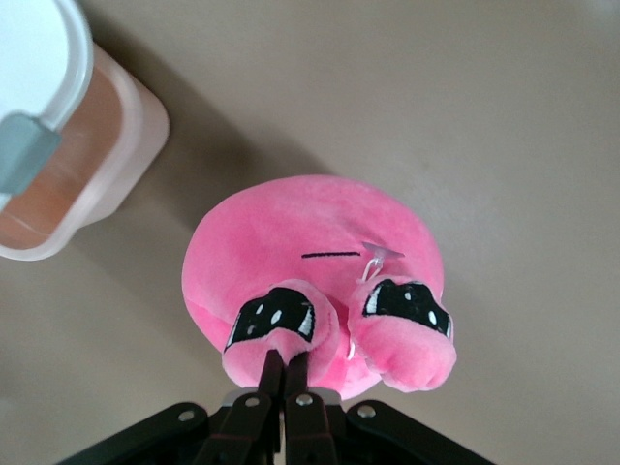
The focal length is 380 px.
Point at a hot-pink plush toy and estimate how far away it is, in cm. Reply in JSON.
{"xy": [317, 265], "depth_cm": 19.4}
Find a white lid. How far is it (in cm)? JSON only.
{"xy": [46, 41], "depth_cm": 28.4}
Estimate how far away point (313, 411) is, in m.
0.111
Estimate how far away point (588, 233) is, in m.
0.485
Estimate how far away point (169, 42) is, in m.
0.470
